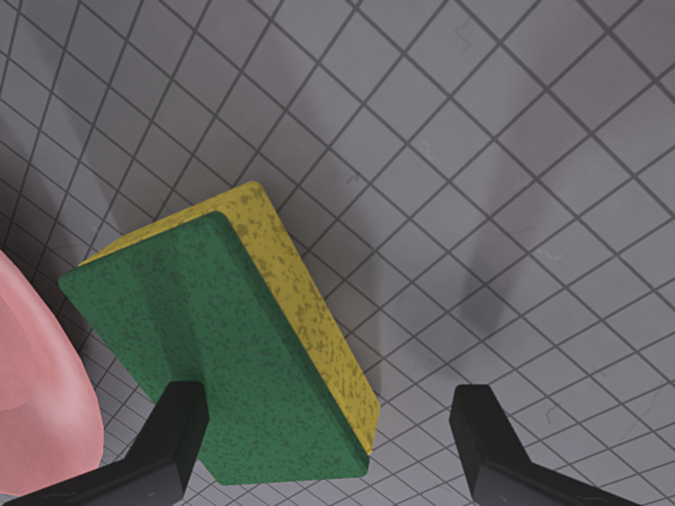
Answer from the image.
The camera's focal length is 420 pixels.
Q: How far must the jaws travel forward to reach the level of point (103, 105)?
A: 3.4 cm
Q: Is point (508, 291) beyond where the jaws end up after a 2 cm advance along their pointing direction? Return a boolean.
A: false
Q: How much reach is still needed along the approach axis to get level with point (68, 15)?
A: 3.4 cm
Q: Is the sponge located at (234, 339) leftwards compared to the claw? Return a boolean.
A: true
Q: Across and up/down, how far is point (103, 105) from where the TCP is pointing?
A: 6.1 cm left / 7.5 cm up
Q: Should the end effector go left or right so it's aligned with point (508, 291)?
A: right
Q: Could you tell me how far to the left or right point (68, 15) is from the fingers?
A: 6.4 cm left
